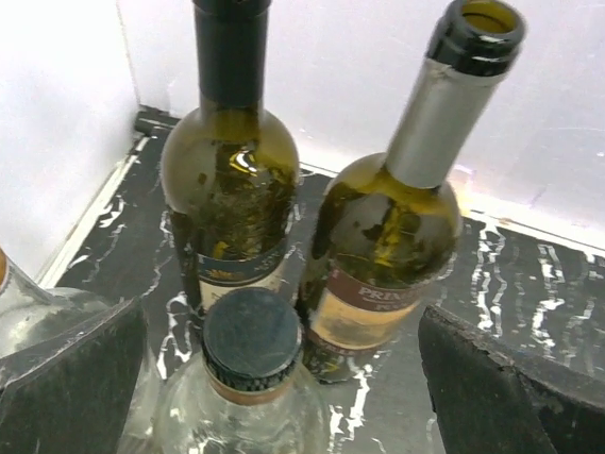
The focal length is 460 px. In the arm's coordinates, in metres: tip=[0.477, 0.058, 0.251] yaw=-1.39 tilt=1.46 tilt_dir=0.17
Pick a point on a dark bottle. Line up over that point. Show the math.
Dark bottle: at (386, 234)
Spot straight below the gripper: (248, 452)
Error right in the image ≈ 0.053 m
Error up in the image ≈ 0.061 m
Image right, in the arm's axes = (cos(yaw), sin(yaw)) = (cos(-1.39), sin(-1.39)) = (0.180, -0.984)
Image up, in the arm's axes = (-sin(yaw), cos(yaw)) = (0.984, 0.180)
Move = error right · image right + error up · image up = 0.053 · (0.180, -0.984) + 0.061 · (0.984, 0.180) = (0.070, -0.041) m
Goal = tip + move = (0.477, 0.058) + (0.070, -0.041) = (0.547, 0.017) m
Length of the move = √(0.070² + (-0.041)²) = 0.081 m
Already lined up (within 0.02 m)? 0.081 ≥ 0.02, so no
